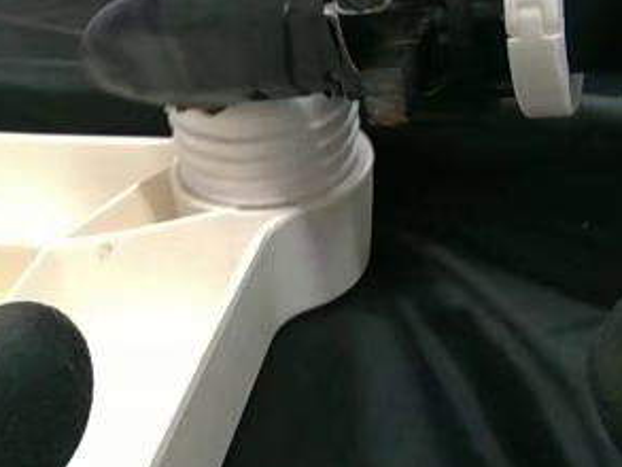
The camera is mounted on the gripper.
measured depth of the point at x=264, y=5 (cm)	18.5
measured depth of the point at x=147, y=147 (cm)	24.4
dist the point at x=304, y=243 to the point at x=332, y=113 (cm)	3.4
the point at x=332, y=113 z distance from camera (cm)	22.1
